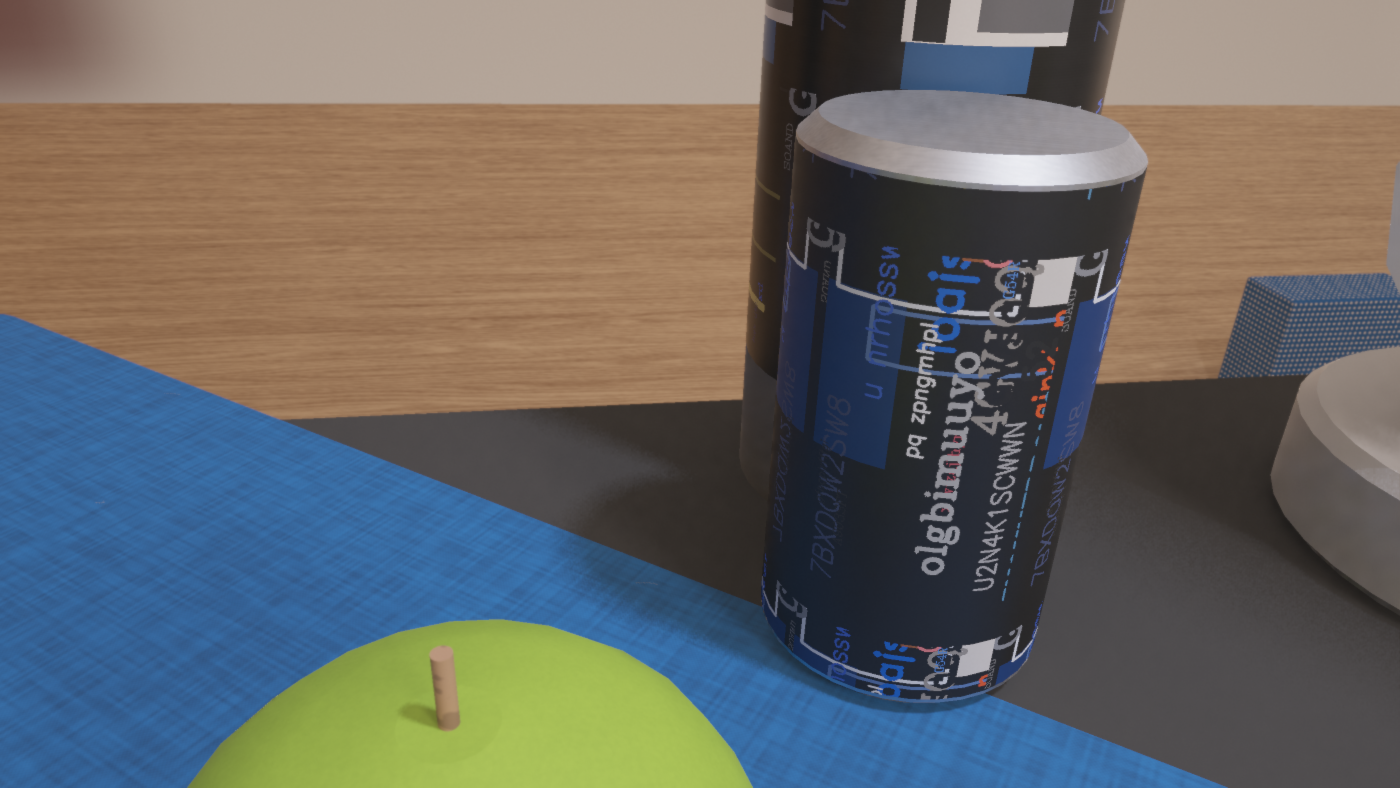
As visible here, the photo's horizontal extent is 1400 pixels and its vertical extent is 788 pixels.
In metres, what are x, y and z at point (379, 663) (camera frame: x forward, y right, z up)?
(0.124, -0.040, -0.033)

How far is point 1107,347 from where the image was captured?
7.367 ft

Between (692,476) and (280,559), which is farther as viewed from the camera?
(692,476)

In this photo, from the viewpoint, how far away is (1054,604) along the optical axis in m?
0.257

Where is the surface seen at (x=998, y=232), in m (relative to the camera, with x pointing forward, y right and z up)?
(0.169, 0.050, 0.027)

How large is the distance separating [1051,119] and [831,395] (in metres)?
0.068

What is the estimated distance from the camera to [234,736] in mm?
124

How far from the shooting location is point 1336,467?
10.54 inches

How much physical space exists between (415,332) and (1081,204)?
214.2 centimetres

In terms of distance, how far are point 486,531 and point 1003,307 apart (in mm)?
159

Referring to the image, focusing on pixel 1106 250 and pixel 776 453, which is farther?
pixel 776 453

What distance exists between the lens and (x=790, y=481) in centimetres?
21.4

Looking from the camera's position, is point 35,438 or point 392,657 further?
point 35,438

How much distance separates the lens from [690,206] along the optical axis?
311.0 cm

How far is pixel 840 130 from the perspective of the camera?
0.594 feet

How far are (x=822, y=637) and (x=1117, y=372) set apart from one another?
2.098 m

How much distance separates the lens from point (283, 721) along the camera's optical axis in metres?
0.118

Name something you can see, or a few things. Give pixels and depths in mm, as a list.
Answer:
- can (936, 378): 182 mm
